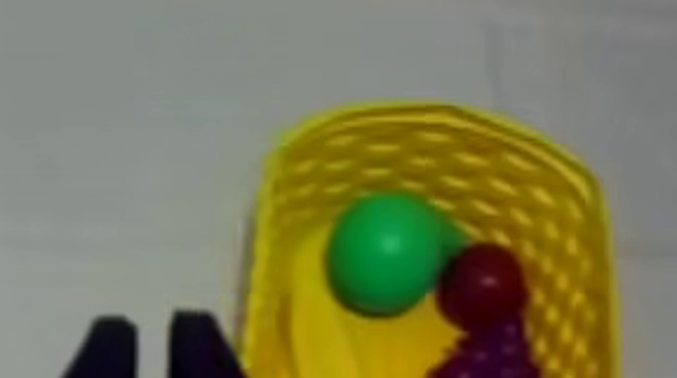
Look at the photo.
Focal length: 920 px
Identify whichever of point (295, 81) and the small red fruit near (483, 287) lies farther from the camera.
Answer:
point (295, 81)
Identify whichever of the green fruit near (389, 252) and point (624, 203) lies farther from the camera.
Answer:
point (624, 203)
Identify whichever of point (280, 31) and point (334, 238) lies farther from the camera.
Answer:
point (280, 31)
Identify whichever of point (313, 62) and point (473, 320) lies farther from the camera.
Answer:
point (313, 62)
